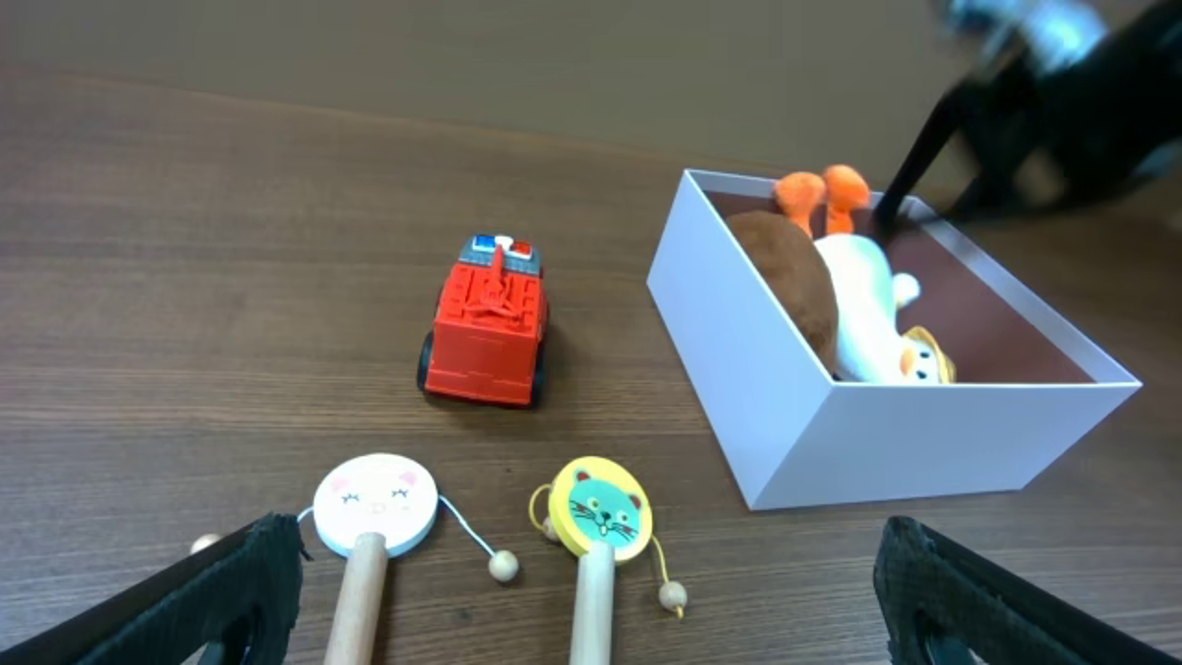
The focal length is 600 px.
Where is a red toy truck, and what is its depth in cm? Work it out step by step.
Position in the image: (482, 366)
Edge pixels: (477, 400), (501, 236)
Size in the image = sqrt((501 - 477)**2 + (400 - 236)**2) = 166 px
Physical size ~ 8.3 cm
Distance from the camera = focal length * physical size / size in the image = 600 * 8.3 / 166 = 30.0 cm
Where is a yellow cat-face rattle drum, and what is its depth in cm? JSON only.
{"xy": [597, 507], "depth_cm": 26.5}
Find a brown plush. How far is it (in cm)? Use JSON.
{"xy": [772, 241], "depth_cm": 35.1}
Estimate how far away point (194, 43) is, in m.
0.502
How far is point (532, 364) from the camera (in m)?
0.285
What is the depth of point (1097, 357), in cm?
32.1
